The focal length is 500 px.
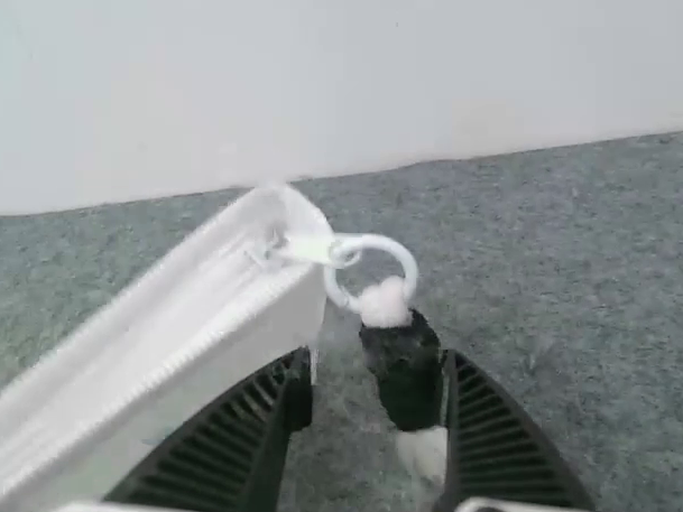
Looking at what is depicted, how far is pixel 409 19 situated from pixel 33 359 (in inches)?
14.03

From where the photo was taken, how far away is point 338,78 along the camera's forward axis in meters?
0.397

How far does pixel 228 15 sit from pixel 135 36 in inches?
2.85

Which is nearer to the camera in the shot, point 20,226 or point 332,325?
point 332,325

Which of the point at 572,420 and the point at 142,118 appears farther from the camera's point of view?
the point at 142,118

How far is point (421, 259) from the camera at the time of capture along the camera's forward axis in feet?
1.170

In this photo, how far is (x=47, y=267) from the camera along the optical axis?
421 mm

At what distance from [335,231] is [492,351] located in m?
0.151

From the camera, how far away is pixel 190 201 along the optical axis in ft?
1.457

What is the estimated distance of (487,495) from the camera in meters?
0.079

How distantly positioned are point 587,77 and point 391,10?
16.0 cm

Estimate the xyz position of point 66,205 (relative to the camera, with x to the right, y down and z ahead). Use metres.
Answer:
(-0.256, -0.047, 0.481)

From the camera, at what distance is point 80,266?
0.414 meters

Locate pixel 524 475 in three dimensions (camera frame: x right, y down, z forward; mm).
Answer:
(30, 36, 82)

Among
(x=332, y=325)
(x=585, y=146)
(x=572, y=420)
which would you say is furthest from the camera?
(x=585, y=146)

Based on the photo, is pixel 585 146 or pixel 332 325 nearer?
pixel 332 325

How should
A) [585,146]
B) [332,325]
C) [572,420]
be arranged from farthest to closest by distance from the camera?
[585,146]
[332,325]
[572,420]

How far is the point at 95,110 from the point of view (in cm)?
41.9

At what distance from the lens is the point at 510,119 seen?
1.365 feet

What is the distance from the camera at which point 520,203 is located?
38.0cm

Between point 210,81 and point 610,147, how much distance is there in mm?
323

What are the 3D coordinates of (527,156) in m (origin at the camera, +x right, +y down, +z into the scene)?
(0.154, -0.082, 0.415)

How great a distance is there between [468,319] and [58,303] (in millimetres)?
303
